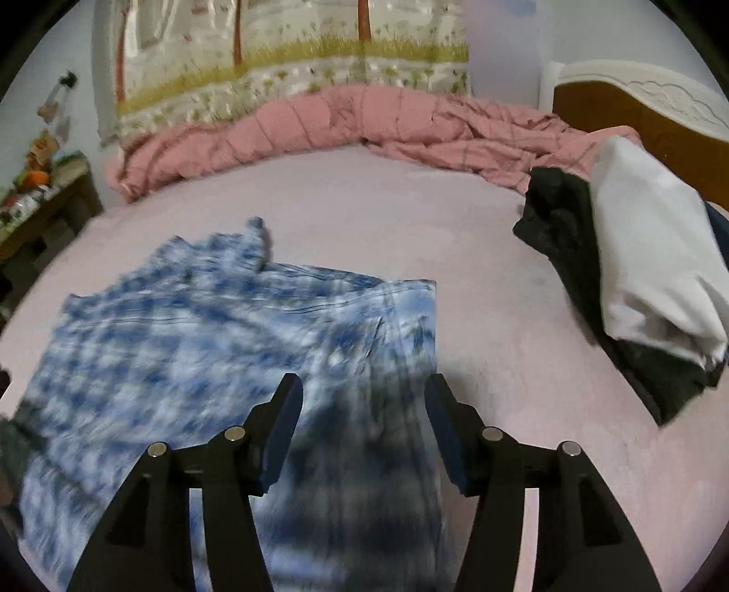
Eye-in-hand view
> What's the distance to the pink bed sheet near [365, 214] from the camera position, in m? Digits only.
0.411
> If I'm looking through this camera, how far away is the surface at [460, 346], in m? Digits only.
0.225
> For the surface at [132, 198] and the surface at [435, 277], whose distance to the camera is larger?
surface at [132, 198]
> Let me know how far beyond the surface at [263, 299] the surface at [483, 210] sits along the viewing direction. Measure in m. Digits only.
0.124
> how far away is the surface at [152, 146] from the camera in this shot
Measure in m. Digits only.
0.653
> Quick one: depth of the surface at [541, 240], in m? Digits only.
0.320
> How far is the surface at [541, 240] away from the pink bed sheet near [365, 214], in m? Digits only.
0.262
